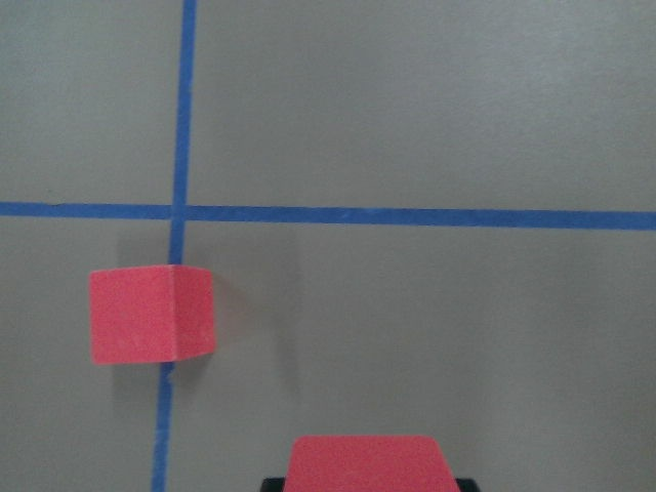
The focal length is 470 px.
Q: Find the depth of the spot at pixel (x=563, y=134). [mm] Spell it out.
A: Two hundred sixty-two millimetres.
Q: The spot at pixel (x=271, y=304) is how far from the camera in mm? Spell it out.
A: Two hundred eighty-six millimetres.
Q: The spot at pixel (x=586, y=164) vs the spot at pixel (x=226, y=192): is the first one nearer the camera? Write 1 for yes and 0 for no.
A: 1
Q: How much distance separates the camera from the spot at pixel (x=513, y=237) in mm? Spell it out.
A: Two hundred sixty-two millimetres.
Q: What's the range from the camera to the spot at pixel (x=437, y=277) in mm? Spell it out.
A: Two hundred sixty-eight millimetres.
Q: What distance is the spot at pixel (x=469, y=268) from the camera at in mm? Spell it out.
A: Two hundred sixty-five millimetres.
